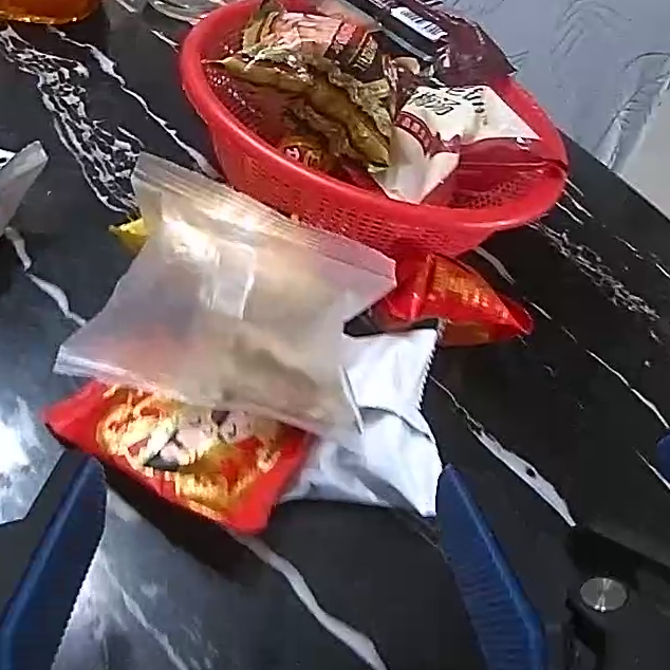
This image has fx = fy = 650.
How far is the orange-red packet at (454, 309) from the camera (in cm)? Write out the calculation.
Real span: about 3.1 cm
Opposite edges: (444, 345), (467, 267)
Span in the image = sqrt((467 - 444)^2 + (345 - 267)^2) = 81 px
Depth = focal length * real span / span in the image = 650 * 3.1 / 81 = 24.9 cm
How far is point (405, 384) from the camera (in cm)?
21.6
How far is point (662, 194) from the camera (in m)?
1.50
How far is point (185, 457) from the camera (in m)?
0.18
